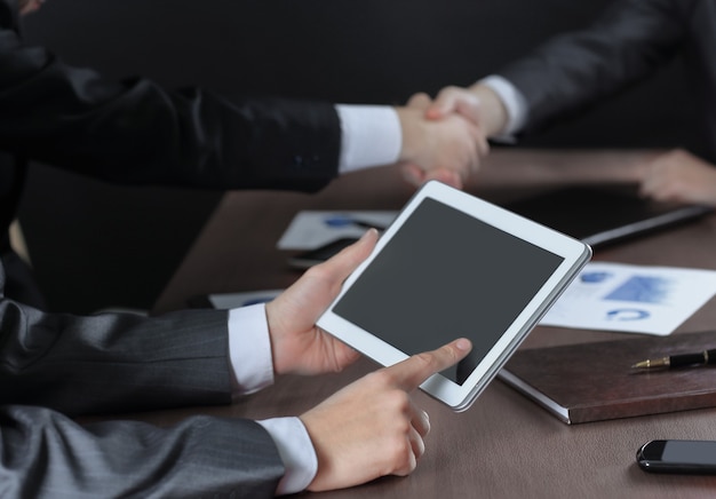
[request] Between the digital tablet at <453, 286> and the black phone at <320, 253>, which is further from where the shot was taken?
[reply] The black phone
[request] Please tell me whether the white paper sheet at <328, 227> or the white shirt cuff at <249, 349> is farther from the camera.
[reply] The white paper sheet
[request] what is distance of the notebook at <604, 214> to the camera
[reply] 7.0 ft
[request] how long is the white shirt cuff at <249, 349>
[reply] 0.3 ft
